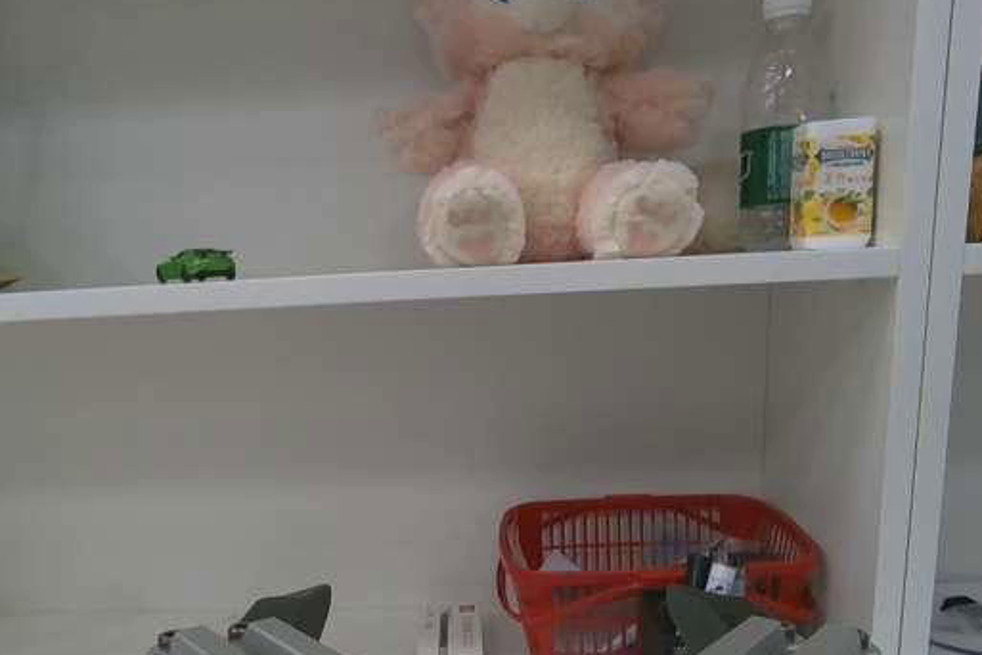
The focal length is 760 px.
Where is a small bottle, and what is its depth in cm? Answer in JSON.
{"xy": [780, 92], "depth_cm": 53.3}
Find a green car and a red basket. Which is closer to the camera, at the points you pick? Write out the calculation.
Green car: pixel (201, 265), depth ≈ 55.3 cm
Red basket: pixel (632, 542), depth ≈ 74.0 cm
Compare the depths: 55.3 < 74.0
Closer: green car
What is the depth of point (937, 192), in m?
0.45
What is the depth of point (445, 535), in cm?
76.8
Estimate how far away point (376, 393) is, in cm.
74.1
